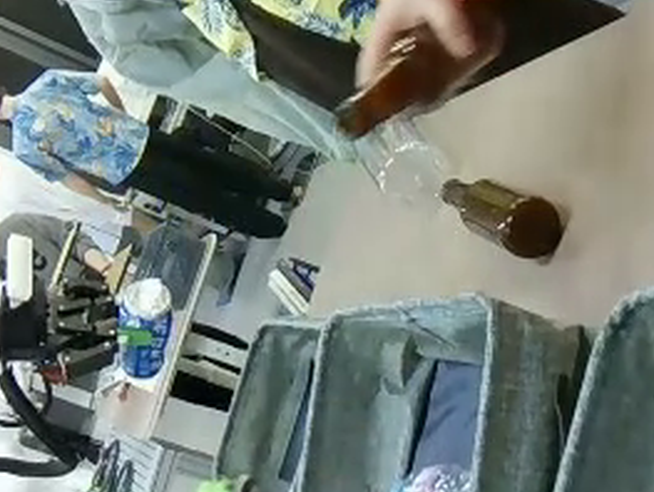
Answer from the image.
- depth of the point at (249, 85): 57.7 in.
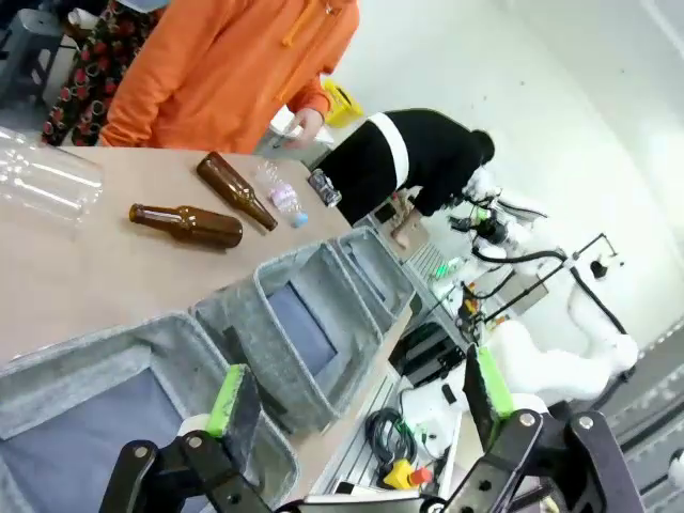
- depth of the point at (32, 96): 52.8 in.
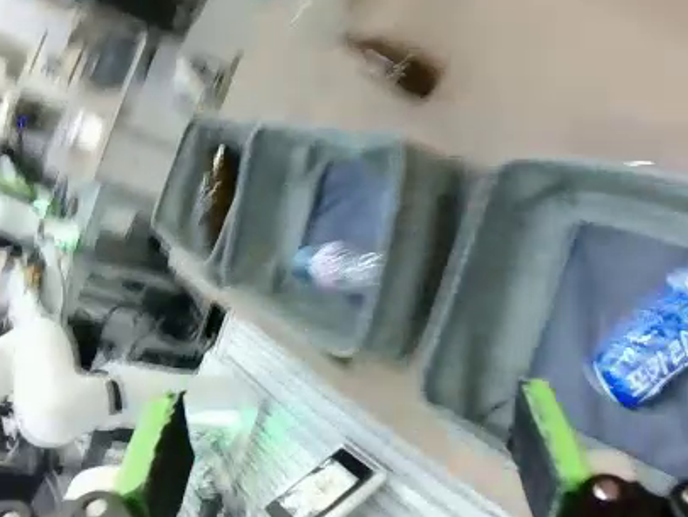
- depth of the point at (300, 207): 31.8 in.
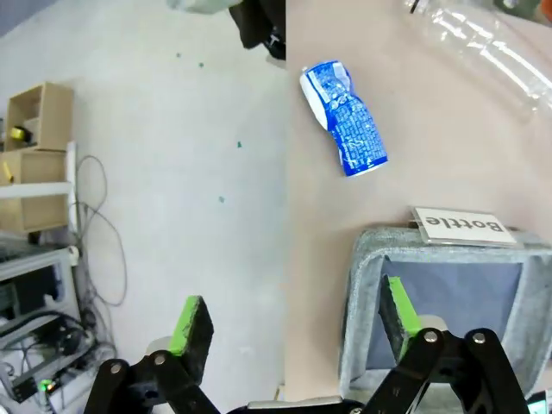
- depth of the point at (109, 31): 55.8 in.
